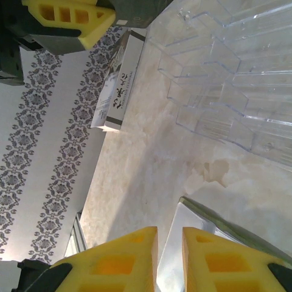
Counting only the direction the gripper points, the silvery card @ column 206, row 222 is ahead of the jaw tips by 11.2 centimetres.
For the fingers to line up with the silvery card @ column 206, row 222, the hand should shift 3.6 centimetres to the right.
